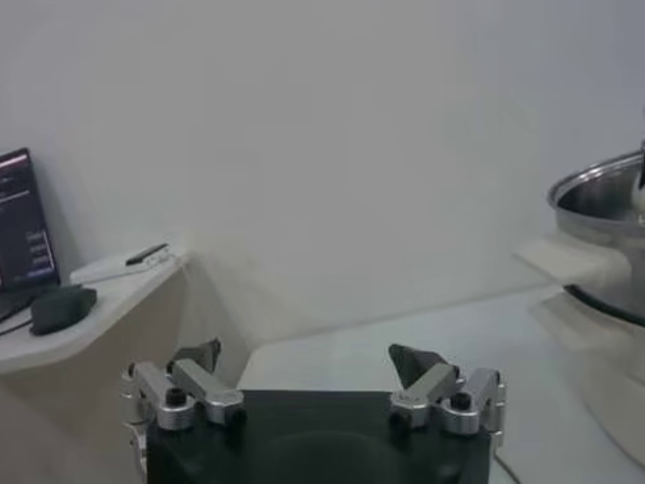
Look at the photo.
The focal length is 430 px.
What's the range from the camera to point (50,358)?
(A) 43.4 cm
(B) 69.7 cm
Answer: (A)
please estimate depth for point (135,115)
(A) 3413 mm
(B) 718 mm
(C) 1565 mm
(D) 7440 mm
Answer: (B)
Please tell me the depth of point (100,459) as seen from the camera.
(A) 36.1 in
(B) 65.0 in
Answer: (A)
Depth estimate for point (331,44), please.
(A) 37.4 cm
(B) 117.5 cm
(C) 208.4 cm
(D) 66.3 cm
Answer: (D)
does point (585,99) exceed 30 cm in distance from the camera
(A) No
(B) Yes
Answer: (B)
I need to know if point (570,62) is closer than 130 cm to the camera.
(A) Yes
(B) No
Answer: (A)
